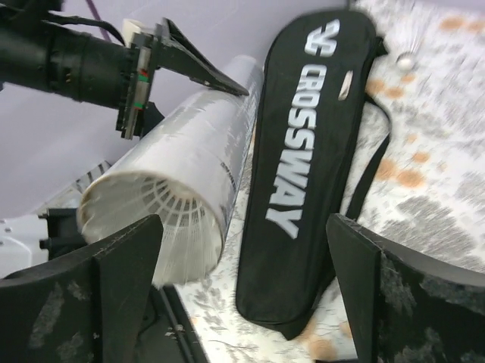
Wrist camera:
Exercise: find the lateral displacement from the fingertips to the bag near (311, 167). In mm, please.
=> 104 right
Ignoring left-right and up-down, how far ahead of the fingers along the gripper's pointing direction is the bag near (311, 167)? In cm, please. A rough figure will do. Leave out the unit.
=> 23
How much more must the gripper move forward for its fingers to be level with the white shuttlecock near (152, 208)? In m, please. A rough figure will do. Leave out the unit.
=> 0.01
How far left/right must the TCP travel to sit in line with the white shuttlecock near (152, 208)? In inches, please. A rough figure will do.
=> 2 left
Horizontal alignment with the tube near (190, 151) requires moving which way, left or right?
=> left
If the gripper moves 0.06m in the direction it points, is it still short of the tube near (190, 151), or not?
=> No.
